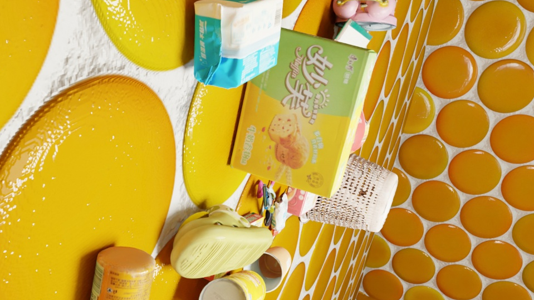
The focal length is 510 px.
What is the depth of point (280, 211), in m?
1.016
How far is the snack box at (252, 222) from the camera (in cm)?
83.7
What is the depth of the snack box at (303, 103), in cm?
72.1
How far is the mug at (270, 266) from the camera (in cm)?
101.2
